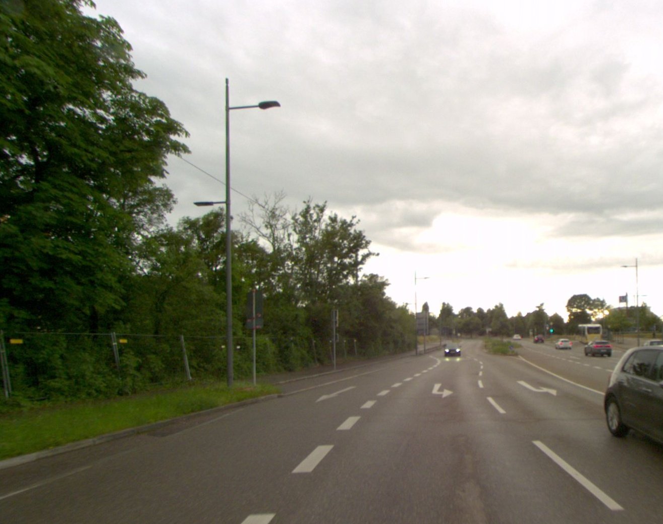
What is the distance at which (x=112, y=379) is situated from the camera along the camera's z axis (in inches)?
636

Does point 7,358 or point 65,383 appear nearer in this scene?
point 7,358

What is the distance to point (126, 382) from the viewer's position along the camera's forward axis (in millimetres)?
16594

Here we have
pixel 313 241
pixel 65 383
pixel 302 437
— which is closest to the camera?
pixel 302 437

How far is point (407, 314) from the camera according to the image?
63142 millimetres

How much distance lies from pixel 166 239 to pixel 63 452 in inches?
530

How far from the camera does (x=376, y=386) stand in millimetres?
18183

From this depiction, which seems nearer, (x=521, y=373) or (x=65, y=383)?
(x=65, y=383)

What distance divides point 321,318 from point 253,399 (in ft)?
61.2

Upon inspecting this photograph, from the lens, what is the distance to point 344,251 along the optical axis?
35.4 meters

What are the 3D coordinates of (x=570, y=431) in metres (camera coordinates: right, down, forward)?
(4.32, 3.02, 7.28)

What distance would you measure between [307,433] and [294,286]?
26.9 m

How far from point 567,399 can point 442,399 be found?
360 cm

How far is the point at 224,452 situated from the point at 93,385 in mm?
8799

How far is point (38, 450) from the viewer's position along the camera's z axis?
26.5 ft

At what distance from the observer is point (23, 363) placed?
46.7ft

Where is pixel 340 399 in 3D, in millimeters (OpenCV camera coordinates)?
(342, 4318, 14362)

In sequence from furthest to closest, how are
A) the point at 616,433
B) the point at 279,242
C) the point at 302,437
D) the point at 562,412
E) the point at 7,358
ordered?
the point at 279,242 → the point at 7,358 → the point at 562,412 → the point at 302,437 → the point at 616,433

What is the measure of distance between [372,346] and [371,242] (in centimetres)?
1124

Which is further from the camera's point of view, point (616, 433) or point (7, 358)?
point (7, 358)

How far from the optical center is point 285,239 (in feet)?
115

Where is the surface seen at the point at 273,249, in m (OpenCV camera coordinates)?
(-3.71, -0.69, 35.58)

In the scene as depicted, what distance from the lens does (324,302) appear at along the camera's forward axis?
110 ft
